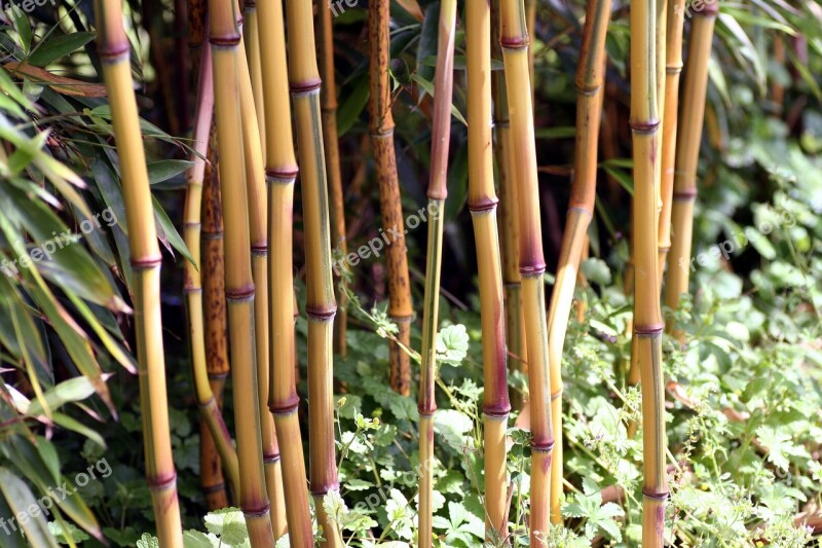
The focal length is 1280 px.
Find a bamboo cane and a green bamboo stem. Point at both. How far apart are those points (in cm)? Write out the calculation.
Bamboo cane: pixel (259, 287), depth: about 128.6 cm
Green bamboo stem: pixel (195, 277), depth: about 145.1 cm
Gap across the image: about 9.3 cm
Depth gap = 145.1 - 128.6 = 16.5 cm
Straight-line distance = sqrt(gap across the image^2 + depth gap^2) = sqrt(9.3^2 + 16.5^2) = 18.9 cm
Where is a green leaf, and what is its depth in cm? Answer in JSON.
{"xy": [59, 47], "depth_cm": 127.3}
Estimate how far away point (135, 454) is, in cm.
176.0
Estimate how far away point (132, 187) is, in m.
1.107
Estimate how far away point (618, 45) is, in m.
1.802
